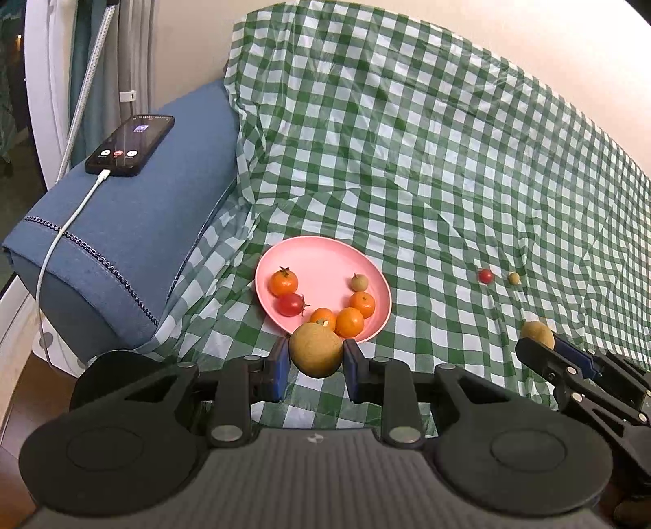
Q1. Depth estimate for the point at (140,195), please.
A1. It's 28.3 centimetres away.

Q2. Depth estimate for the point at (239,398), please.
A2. It's 7.5 centimetres away.

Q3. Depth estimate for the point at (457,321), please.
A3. It's 46.2 centimetres away.

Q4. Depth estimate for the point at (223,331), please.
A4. It's 34.9 centimetres away.

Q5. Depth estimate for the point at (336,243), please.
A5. It's 49.0 centimetres away.

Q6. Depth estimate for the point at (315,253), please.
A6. It's 48.4 centimetres away.

